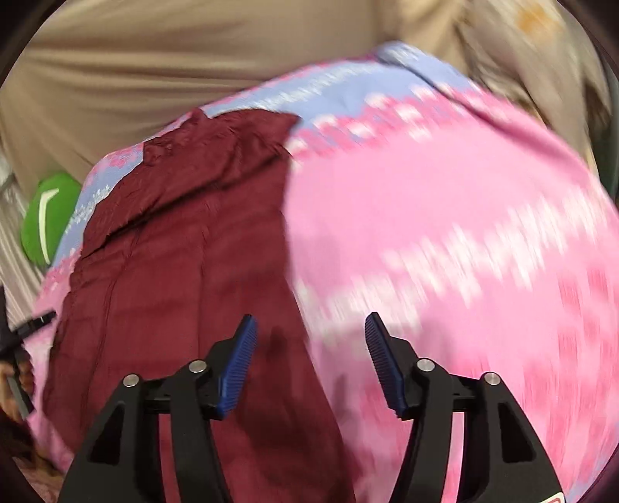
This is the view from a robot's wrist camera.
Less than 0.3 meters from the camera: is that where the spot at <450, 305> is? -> yep
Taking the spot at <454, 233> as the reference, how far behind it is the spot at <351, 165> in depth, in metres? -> I'd say 0.08 meters.
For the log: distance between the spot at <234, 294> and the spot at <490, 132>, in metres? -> 0.40 meters or so.
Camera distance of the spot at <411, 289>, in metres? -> I'd estimate 0.16 meters.
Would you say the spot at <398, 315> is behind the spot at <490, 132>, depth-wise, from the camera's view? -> nope
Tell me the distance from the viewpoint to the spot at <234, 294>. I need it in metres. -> Maybe 0.19 meters.
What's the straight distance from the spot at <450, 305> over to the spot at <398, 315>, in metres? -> Around 0.04 meters, point to point.
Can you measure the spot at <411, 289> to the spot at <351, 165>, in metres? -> roughly 0.16 meters
